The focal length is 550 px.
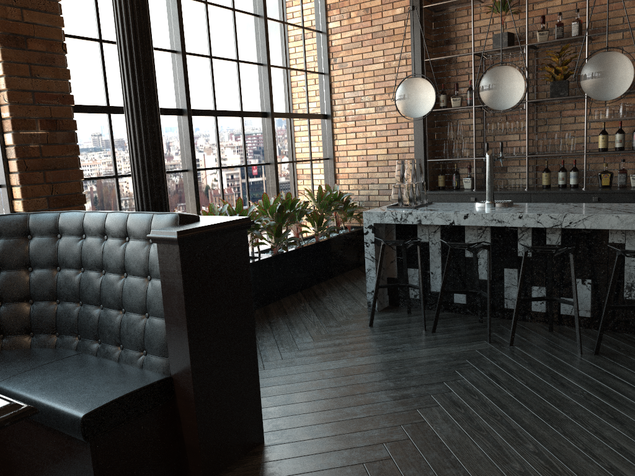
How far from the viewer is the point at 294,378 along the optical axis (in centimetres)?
356

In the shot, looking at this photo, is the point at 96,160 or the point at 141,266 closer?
the point at 141,266

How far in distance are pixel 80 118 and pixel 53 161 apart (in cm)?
54

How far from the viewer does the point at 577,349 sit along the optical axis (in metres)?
3.69

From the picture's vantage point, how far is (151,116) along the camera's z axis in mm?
3187

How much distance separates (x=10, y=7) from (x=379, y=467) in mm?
3595

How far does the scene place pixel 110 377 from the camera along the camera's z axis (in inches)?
95.8

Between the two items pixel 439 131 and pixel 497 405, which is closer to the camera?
pixel 497 405

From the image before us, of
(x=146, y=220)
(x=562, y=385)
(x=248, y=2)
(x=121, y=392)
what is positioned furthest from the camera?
(x=248, y=2)

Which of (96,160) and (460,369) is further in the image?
(96,160)

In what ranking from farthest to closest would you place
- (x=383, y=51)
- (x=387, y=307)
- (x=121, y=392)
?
(x=383, y=51)
(x=387, y=307)
(x=121, y=392)

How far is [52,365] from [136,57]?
5.62 ft

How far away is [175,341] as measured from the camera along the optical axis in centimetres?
240

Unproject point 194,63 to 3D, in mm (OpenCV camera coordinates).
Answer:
(-1163, -1649, 5196)

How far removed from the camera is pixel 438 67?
21.6 ft

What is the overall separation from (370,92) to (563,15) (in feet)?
7.29

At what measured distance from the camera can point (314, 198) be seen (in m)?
6.25

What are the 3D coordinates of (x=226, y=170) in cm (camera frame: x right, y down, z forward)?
(-93, -69, 561)

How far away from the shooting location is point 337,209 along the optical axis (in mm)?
6409

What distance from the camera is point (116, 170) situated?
4528mm

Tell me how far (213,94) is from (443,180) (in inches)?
113

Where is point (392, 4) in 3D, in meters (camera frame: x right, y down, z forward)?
(0.87, -2.71, 6.37)

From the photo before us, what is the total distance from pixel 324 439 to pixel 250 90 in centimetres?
410
